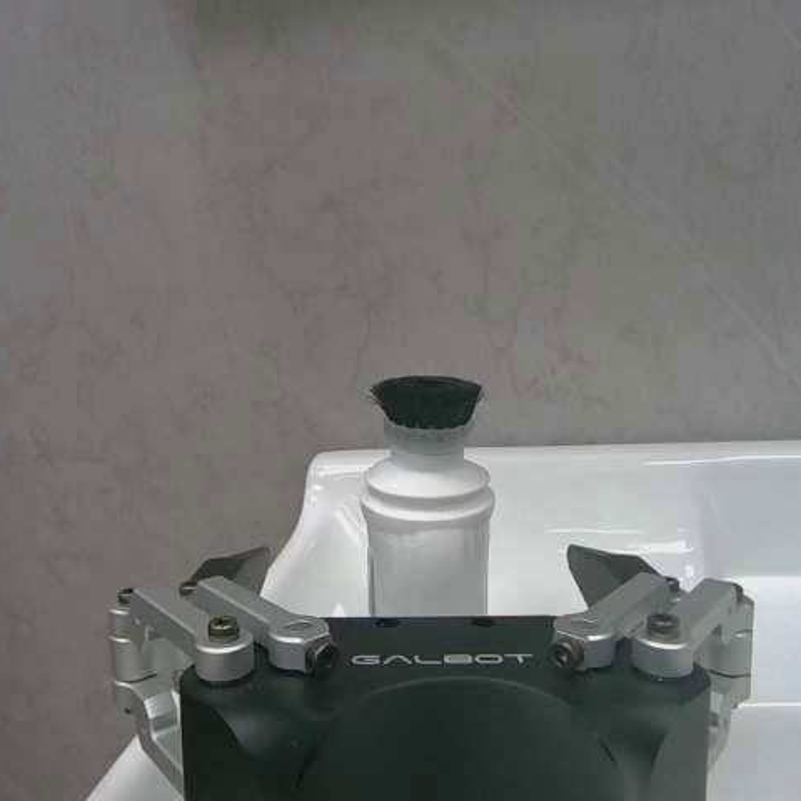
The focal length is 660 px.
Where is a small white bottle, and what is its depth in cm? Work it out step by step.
Location: (428, 523)
Endpoints: (361, 495), (493, 495)
Span in the image = 493 - 361 = 132 px
Real span ≈ 3.9 cm
Depth = focal length * real span / span in the image = 660 * 3.9 / 132 = 19.5 cm
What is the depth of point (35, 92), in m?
0.38
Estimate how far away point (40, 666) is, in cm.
49.0
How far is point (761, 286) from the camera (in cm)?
32.8
